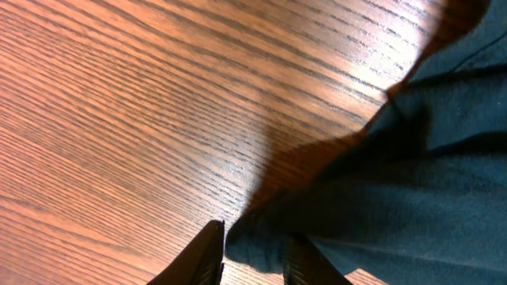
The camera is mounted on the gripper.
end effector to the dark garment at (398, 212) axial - 1.7cm.
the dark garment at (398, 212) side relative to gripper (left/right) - Right.
